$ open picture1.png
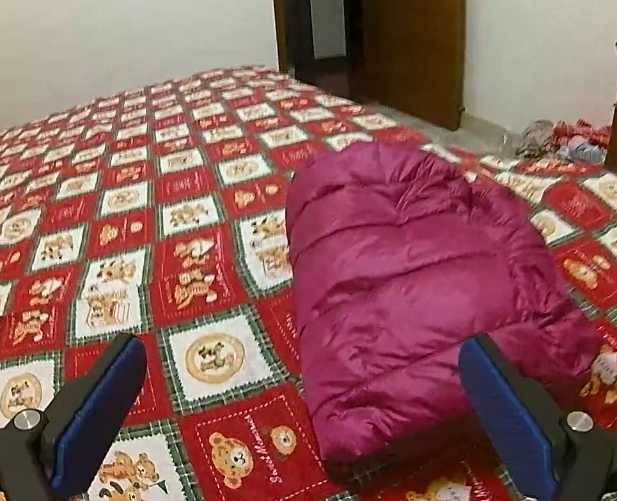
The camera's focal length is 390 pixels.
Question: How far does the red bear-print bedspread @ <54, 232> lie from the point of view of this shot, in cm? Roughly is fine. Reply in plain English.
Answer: Roughly 50cm from the viewpoint.

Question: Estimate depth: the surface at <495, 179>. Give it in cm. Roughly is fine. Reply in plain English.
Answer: The camera is 53cm from the surface at <495, 179>.

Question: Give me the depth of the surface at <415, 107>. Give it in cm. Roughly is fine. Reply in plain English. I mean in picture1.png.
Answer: I'd say 252cm.

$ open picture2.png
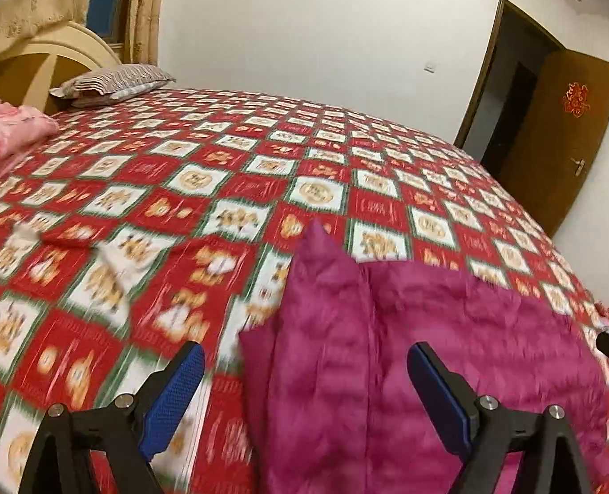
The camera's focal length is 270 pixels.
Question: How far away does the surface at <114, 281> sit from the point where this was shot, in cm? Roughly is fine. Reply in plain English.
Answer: Looks like 22cm.

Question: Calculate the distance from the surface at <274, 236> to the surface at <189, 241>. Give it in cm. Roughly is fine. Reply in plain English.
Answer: They're about 10cm apart.

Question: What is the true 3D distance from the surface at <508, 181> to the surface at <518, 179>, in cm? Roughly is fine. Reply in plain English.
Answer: Estimated: 14cm.

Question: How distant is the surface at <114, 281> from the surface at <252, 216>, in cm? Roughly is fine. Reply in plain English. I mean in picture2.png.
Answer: It's about 18cm.

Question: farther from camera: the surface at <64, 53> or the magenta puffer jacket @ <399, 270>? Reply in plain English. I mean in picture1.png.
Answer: That's the surface at <64, 53>.

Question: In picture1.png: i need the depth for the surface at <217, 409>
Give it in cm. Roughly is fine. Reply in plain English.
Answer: It's about 28cm away.

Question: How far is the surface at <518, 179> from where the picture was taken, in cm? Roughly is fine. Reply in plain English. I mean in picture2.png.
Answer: About 200cm.

